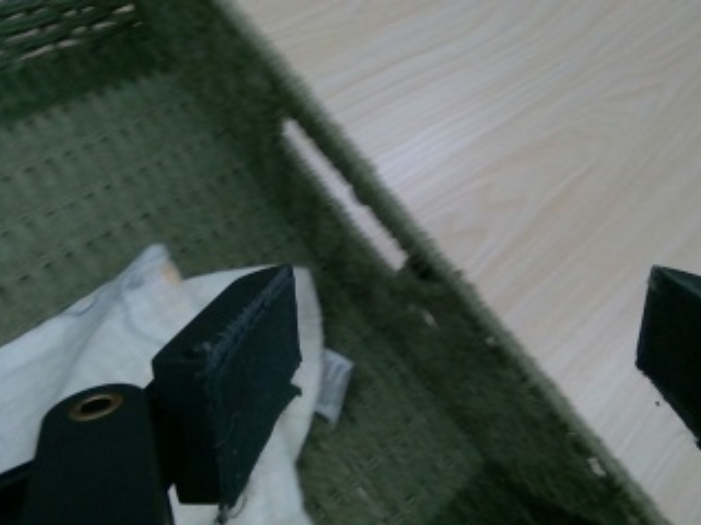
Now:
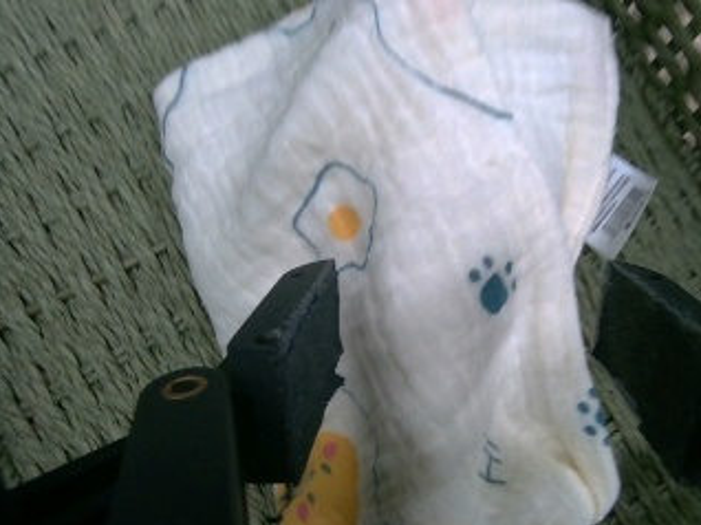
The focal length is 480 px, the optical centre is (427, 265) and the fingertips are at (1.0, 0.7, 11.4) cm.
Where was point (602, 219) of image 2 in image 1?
[330, 396]
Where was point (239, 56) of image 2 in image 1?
[37, 337]
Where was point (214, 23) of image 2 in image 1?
[23, 311]
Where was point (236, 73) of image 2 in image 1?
[34, 351]
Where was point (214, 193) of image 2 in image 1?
[13, 446]
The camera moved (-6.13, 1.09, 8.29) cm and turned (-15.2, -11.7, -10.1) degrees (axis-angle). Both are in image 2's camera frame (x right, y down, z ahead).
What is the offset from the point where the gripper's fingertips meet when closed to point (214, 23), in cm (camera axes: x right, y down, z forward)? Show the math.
In image 1: (23, 311)
Lens distortion: small
Without the rotation = (23, 311) rotated by (15.2, 11.7, 10.1) degrees = (169, 129)
Shift in y = 129 - 23 = 106 px
Pixels from centre = 129 - 265 = -136 px
Depth = (focal length * move down - pixels from centre * move ahead) / shift = (480 * 1.09 - (-136) * 8.29) / 106 = (523.2 - (-1127.44)) / 106 = 1650.64 / 106 = 15.6 cm
Right of the camera = (x - centre x) * depth / focal length = (214 - 427) * 15.6 / 480 = -6.9 cm
Down from the camera = (y - centre y) * depth / focal length = (23 - 265) * 15.6 / 480 = -7.9 cm
Offset = (right, down, depth) - fingertips = (-6.9, -7.9, 15.6) - (1.0, 0.7, 11.4) = (-7.9, -8.6, 4.2) cm
Would closing now pinch that exact spot? no
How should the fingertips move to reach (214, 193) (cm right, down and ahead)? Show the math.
In image 1: (13, 446)
Lens distortion: too large to triangulate
Estimated depth ~ 12.3 cm
Right of the camera = (x - centre x) * depth / focal length = (214 - 427) * 12.3 / 480 = -5.5 cm
Down from the camera = (y - centre y) * depth / focal length = (193 - 265) * 12.3 / 480 = -1.8 cm
Offset = (right, down, depth) - fingertips = (-5.5, -1.8, 12.3) - (1.0, 0.7, 11.4) = (-6.5, -2.5, 0.9) cm
Would closing now pinch that exact spot? no
